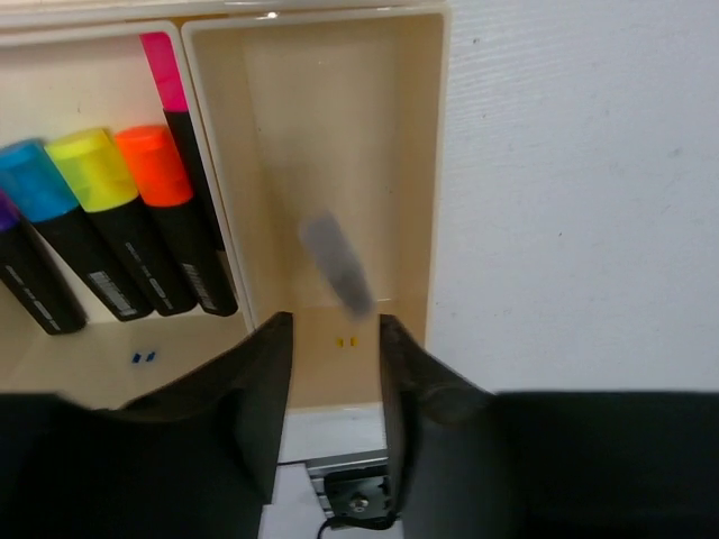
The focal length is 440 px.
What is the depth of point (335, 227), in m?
0.235
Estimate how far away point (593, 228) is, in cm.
24.7
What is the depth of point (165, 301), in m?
0.242
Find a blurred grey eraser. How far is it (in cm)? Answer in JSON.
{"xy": [337, 265], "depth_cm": 24.9}
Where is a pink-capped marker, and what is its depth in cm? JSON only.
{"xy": [163, 70], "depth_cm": 17.3}
